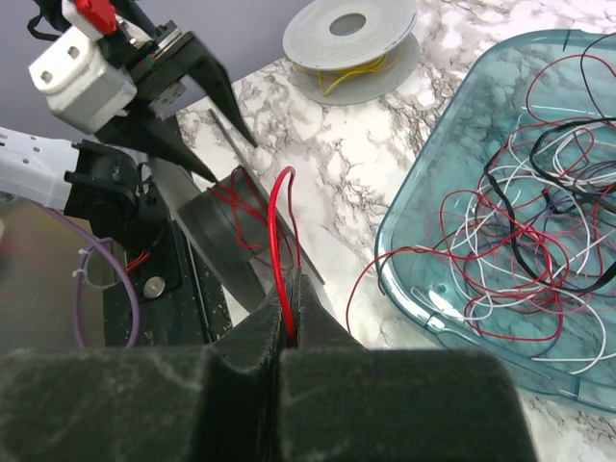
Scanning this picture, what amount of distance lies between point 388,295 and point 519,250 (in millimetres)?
164

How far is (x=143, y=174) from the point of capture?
22.43 inches

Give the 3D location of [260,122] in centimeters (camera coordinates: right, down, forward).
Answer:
(-7.9, -17.4, 59.5)

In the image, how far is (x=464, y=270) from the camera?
15.06 inches

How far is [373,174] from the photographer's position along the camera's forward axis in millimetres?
482

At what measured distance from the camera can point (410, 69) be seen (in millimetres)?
558

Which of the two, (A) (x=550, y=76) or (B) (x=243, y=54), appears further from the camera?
(B) (x=243, y=54)

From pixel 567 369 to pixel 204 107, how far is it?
0.63 m

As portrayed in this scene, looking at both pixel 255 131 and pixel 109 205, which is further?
pixel 255 131

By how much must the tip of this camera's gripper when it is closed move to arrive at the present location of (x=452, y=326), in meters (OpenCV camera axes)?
(0.113, 0.051, 0.135)

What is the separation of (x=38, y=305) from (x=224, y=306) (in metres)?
0.29

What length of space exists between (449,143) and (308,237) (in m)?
0.21

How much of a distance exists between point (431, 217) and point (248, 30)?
0.47 m

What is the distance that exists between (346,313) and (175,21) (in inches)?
20.89

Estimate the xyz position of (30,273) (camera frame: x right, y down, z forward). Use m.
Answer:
(-0.423, 0.061, 0.563)

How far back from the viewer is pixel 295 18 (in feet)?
1.95

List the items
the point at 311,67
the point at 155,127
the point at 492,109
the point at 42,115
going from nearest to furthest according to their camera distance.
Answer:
the point at 155,127
the point at 492,109
the point at 311,67
the point at 42,115

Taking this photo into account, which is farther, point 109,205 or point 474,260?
point 109,205

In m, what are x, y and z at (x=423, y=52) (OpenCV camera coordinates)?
(0.172, -0.277, 0.574)

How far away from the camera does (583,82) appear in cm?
41.5

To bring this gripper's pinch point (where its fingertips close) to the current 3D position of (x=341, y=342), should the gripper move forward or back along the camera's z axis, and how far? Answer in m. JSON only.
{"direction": "back", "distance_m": 0.067}

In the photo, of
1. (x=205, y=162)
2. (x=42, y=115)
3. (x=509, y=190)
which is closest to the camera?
(x=509, y=190)

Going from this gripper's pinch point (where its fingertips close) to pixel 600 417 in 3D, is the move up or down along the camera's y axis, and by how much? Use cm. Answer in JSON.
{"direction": "down", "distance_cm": 12.7}

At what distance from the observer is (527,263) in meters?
0.37

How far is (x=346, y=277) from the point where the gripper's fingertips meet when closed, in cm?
27.8

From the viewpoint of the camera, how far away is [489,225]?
39.6 centimetres

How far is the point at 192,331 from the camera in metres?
0.44
